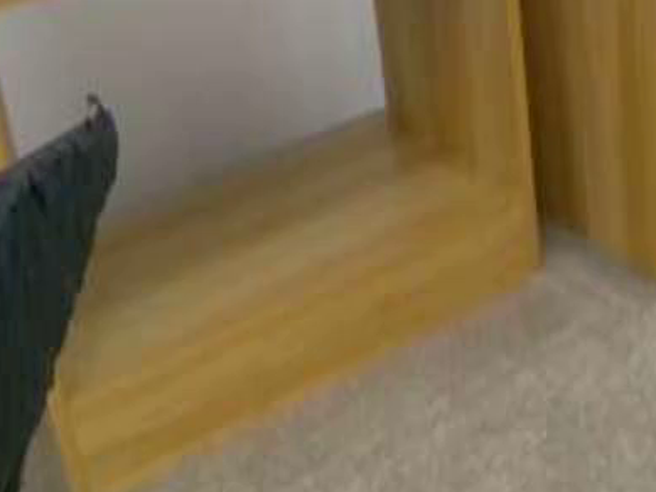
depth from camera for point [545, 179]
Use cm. Approximately 108.1 centimetres.
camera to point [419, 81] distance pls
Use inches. Approximately 45.4 inches.
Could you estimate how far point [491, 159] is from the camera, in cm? Approximately 101.8 centimetres.
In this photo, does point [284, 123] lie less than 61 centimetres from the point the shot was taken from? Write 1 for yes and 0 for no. 0
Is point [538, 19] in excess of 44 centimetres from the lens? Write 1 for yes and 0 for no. 1
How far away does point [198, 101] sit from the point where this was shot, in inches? Approximately 51.8 inches.
